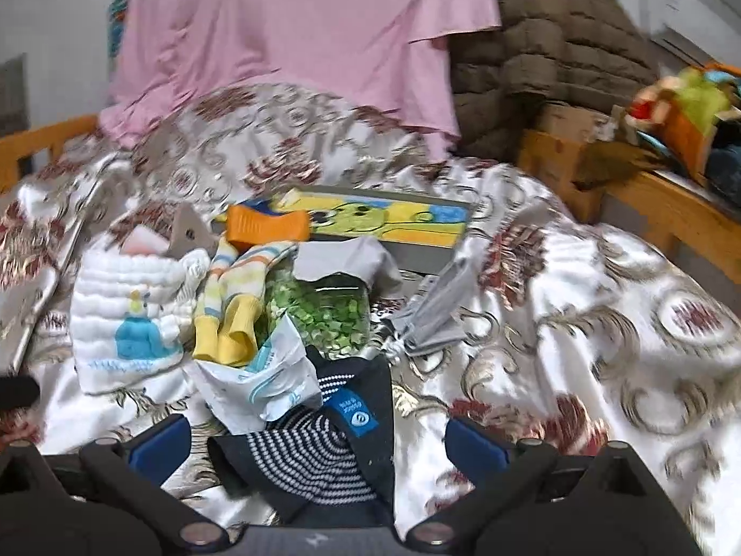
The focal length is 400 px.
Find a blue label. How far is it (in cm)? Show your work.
Location: (345, 403)
Endpoints: (336, 391), (370, 431)
Size in pixels = sqrt((370 - 336)^2 + (431 - 391)^2) = 52 px
Actual size ≈ 3.6 cm
Distance = focal length * actual size / size in pixels = 400 * 3.6 / 52 = 27.7 cm
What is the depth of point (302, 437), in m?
0.231
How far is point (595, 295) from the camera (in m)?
0.295
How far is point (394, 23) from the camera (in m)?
0.954
